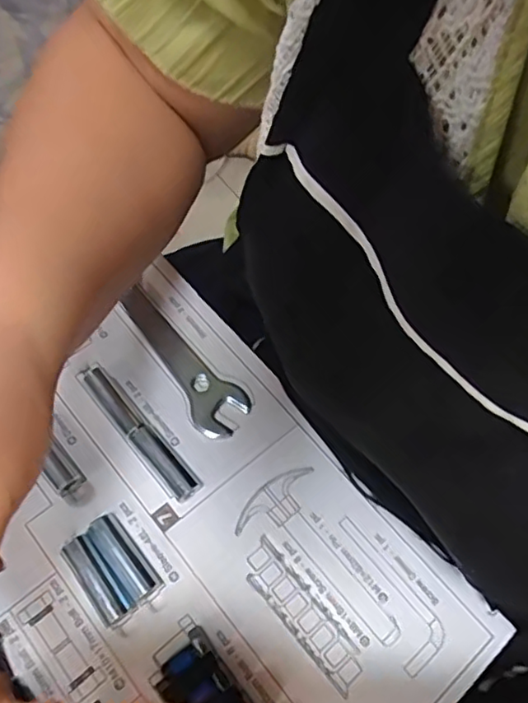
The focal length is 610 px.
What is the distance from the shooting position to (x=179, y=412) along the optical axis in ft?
1.23

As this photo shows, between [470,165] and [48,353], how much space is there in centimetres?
16.9

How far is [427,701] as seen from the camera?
12.36 inches

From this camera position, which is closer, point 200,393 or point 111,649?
point 111,649

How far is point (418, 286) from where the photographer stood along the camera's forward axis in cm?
21.6

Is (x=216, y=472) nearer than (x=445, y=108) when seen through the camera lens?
No

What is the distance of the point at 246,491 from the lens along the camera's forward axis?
1.172 ft

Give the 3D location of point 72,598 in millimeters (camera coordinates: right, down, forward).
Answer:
(-102, 130, 323)

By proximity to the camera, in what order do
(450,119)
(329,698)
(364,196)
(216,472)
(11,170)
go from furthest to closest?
(216,472) > (329,698) > (11,170) > (364,196) > (450,119)

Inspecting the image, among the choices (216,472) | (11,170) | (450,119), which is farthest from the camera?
(216,472)

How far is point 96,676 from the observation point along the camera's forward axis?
12.13 inches

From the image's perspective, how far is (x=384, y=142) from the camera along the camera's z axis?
22.0cm

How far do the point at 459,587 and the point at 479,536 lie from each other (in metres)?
0.12

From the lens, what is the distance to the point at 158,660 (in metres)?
0.31

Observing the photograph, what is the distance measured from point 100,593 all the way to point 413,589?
169 millimetres

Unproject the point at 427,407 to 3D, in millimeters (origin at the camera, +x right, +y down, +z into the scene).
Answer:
(58, 20, 217)

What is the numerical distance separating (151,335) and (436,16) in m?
0.26

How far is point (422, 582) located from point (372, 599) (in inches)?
1.18

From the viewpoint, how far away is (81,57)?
307mm

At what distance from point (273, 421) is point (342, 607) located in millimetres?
111

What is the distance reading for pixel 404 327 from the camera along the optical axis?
21.7 centimetres

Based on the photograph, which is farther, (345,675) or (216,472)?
(216,472)

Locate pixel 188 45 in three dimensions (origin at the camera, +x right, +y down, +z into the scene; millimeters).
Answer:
(-35, -140, 279)
